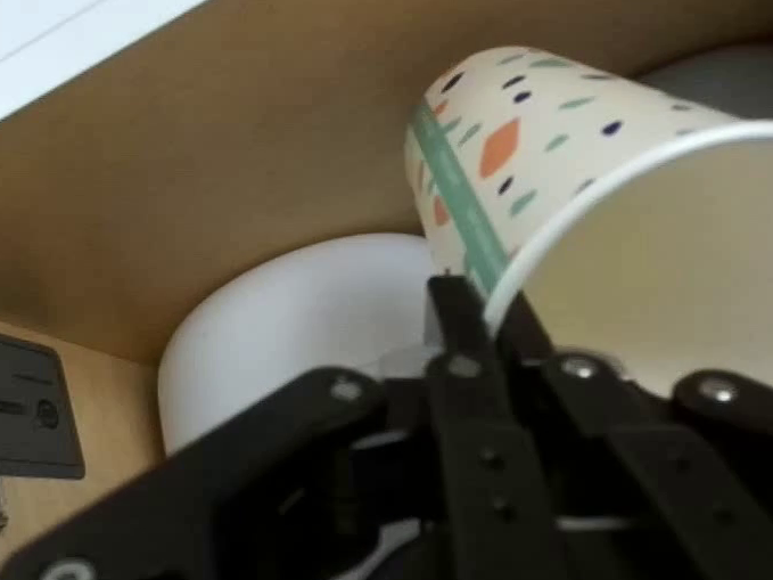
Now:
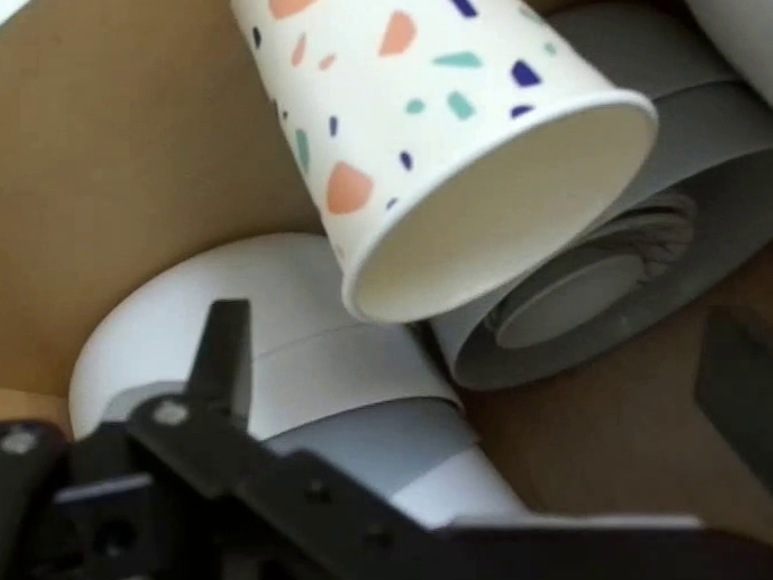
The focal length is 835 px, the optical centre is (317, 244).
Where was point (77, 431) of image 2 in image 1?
[166, 402]
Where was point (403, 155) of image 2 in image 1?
moved
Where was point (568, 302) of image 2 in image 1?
hidden
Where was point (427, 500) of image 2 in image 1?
hidden
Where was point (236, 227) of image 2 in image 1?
[358, 222]
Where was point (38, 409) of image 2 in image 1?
[120, 376]
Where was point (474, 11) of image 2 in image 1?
moved
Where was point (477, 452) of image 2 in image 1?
hidden
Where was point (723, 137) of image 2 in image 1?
out of view
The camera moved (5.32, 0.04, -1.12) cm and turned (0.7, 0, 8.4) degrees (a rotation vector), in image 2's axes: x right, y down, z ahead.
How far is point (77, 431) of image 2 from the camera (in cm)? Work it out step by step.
Match in image 1: (166, 402)
Lens distortion: small
Corrected for the turn = (166, 402) rotated by (-0.7, 0, -8.4) degrees = (191, 433)
Parallax in x = 191 - 77 = 114 px
Pixels from centre = 191 - 317 = -126 px
Depth = (focal length * move right - pixels from centre * move ahead) / parallax = (835 * 5.32 - (-126) * (-1.12)) / 114 = (4442.2 - 141.12) / 114 = 4301.08 / 114 = 37.7 cm
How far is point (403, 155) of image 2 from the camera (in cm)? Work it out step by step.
Match in image 1: it moved, so can't triangulate
Depth by eye ≈ 17.8 cm
